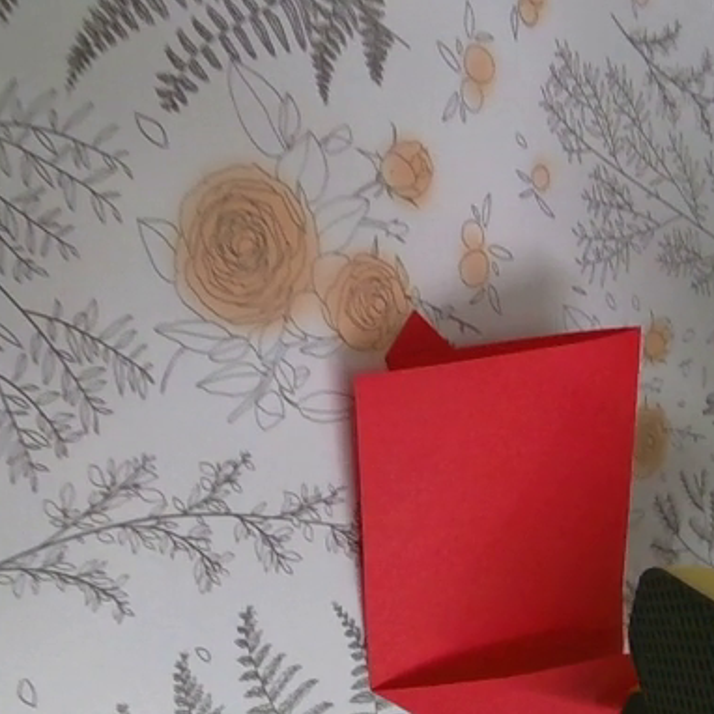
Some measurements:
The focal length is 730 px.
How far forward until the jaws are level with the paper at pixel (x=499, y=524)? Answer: 3.7 inches forward.
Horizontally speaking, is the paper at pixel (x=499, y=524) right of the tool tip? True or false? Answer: True
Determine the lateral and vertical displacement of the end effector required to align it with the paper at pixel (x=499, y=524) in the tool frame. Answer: 2.6 inches right, then 2.6 inches down.
